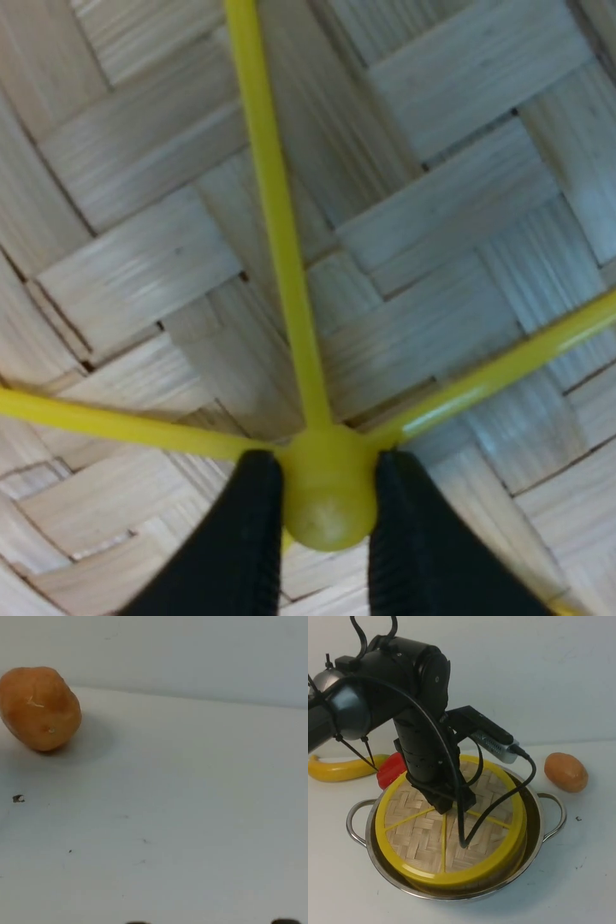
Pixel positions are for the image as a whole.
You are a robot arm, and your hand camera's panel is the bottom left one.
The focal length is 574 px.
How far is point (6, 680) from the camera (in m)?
0.454
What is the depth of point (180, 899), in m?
0.344
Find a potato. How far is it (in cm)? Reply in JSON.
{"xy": [39, 708], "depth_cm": 43.4}
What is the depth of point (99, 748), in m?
0.484
